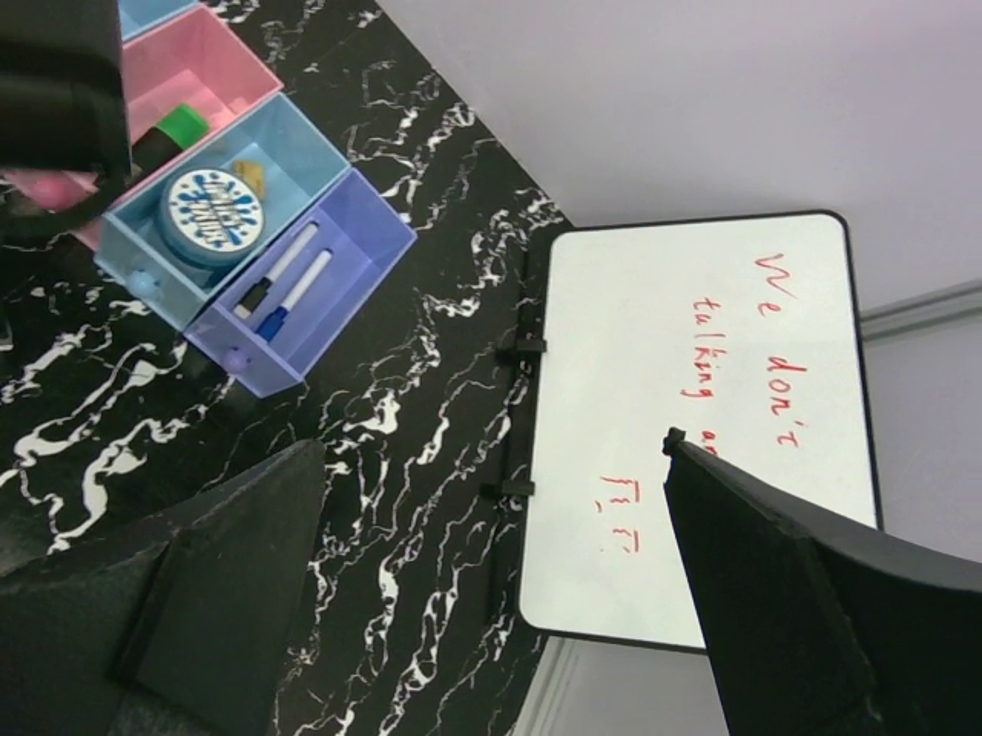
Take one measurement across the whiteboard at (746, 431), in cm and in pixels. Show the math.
Actual size ≈ 28.9 cm
Opposite edges: (535, 447), (865, 422)
Apparent size = √((865 - 535)² + (447 - 422)²) = 331 px
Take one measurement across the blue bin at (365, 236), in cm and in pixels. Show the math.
Actual size ≈ 18.1 cm
Opposite edges: (228, 370), (390, 208)
Apparent size = √((390 - 228)² + (370 - 208)²) = 229 px
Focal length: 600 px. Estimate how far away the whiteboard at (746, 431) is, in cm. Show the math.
Distance from the camera = focal length · actual size / apparent size = 600 · 28.9 / 331 = 52.4 cm
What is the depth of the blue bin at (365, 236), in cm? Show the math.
Distance from the camera = focal length · actual size / apparent size = 600 · 18.1 / 229 = 47.4 cm
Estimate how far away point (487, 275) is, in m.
0.632
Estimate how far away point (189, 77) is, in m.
0.476
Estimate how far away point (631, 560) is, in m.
0.521
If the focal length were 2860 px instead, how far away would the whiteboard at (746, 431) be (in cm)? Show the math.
Distance from the camera = focal length · actual size / apparent size = 2860 · 28.9 / 331 = 249.7 cm
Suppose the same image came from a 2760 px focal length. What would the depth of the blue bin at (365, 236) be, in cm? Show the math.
Distance from the camera = focal length · actual size / apparent size = 2760 · 18.1 / 229 = 218.1 cm
